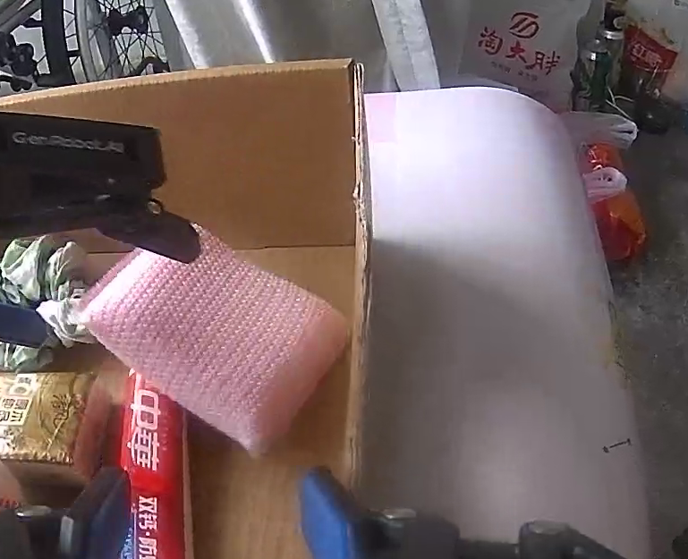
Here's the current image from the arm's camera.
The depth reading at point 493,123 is 46.9 cm.
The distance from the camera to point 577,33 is 117.8 cm.
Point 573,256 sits 37.1 cm from the camera.
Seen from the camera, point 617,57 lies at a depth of 125.4 cm.
